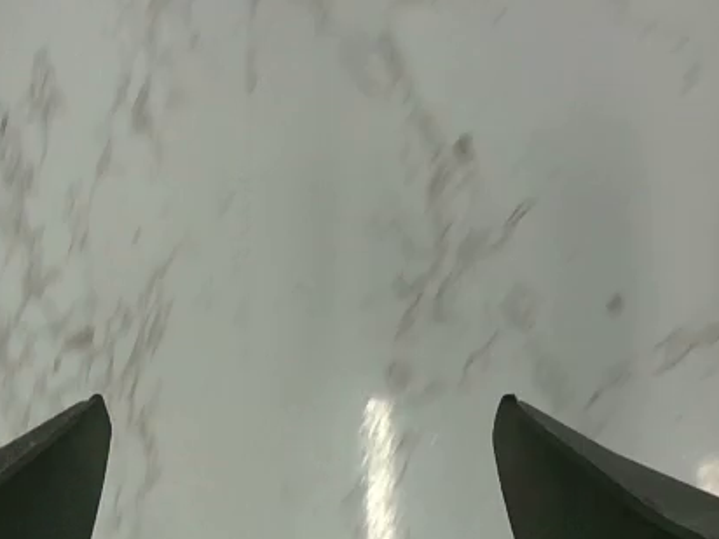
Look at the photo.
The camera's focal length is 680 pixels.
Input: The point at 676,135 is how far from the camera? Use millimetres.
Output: approximately 293 mm
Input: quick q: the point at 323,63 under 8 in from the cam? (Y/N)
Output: N
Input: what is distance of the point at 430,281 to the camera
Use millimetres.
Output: approximately 320 mm
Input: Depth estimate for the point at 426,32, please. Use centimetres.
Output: approximately 34.0 cm
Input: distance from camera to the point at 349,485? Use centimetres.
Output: approximately 31.7 cm
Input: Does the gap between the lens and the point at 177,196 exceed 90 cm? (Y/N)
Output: N
